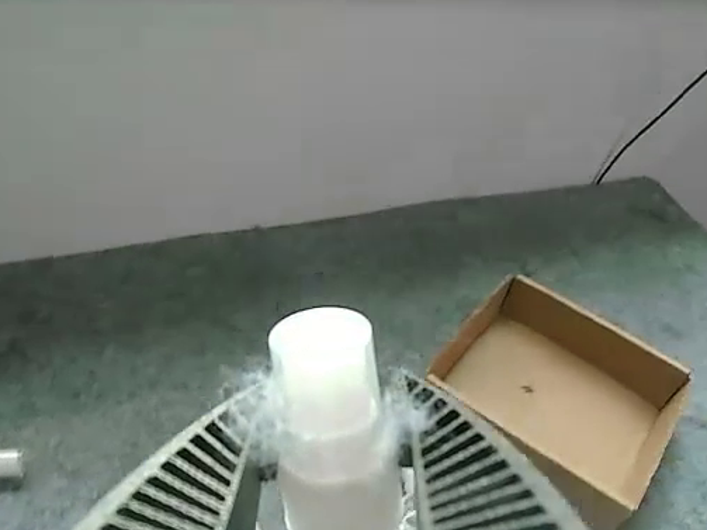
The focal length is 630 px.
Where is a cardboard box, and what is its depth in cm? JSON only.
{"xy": [584, 395], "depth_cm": 49.9}
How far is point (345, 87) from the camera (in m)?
0.530
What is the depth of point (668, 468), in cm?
46.2
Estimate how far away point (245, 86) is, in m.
0.495
